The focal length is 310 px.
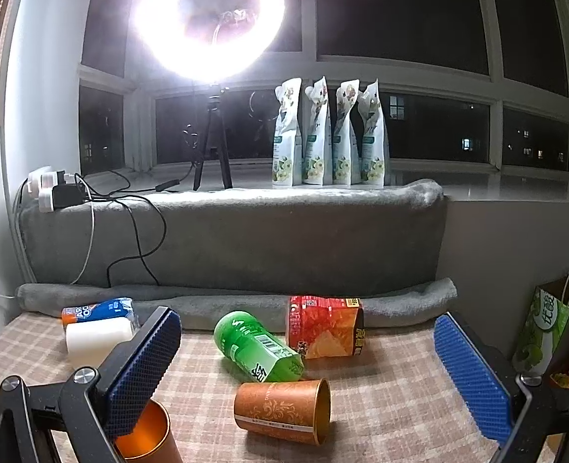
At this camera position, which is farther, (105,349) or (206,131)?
(206,131)

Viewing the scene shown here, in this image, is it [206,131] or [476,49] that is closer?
[206,131]

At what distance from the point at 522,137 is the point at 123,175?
1.866 m

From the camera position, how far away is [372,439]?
249mm

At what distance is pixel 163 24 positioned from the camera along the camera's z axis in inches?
17.86

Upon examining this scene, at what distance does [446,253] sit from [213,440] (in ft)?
1.498

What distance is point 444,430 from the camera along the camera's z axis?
0.782 ft

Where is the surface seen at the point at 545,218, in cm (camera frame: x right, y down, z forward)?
(53.3, -2.4, 45.6)

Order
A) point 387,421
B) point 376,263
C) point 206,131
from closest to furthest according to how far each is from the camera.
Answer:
point 387,421 → point 376,263 → point 206,131

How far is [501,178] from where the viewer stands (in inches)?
46.23

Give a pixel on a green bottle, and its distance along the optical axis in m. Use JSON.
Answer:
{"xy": [262, 354], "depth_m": 0.324}

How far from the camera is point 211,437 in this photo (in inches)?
10.36

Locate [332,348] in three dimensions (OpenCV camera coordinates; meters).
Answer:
(0.058, 0.146, 0.358)

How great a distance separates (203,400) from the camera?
12.56 inches

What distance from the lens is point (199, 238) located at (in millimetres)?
474

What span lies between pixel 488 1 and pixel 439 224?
143.5cm

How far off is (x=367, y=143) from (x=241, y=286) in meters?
0.389

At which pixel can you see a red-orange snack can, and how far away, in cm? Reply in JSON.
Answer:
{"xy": [326, 328], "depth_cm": 35.6}

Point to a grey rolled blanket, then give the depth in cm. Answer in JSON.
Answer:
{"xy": [234, 296], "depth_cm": 46.9}

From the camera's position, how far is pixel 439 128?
118.5 cm

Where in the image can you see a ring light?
(207, 15)
